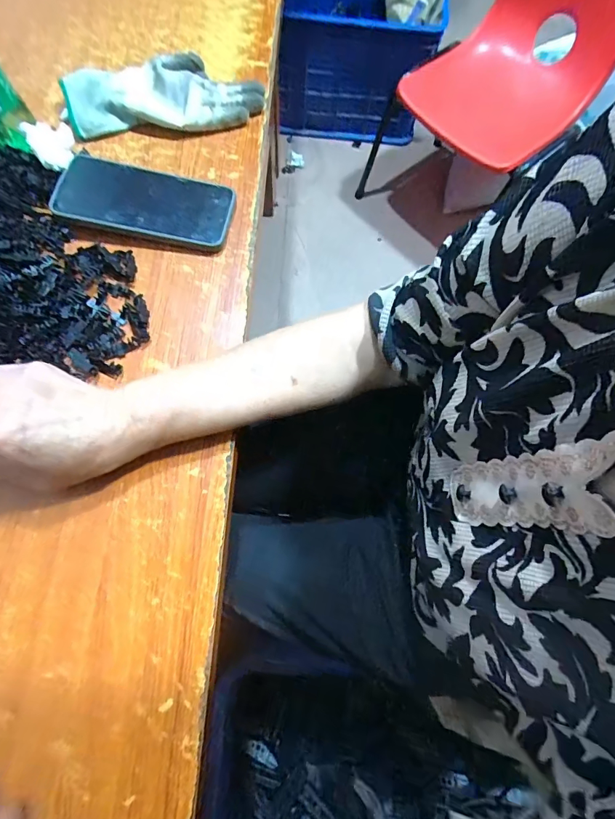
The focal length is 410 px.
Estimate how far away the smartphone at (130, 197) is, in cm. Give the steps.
Edges: (56, 183), (230, 223)
Physical size across the line of sight ≈ 17.4 cm
Apparent size = √((230 - 56)² + (223 - 183)²) = 179 px
Depth = focal length · physical size / apparent size = 410 · 17.4 / 179 = 39.9 cm
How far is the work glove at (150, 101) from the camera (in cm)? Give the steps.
Edges: (64, 100), (264, 87)
Physical size across the line of sight ≈ 21.9 cm
Apparent size = √((264 - 64)² + (100 - 87)²) = 200 px
Depth = focal length · physical size / apparent size = 410 · 21.9 / 200 = 44.9 cm
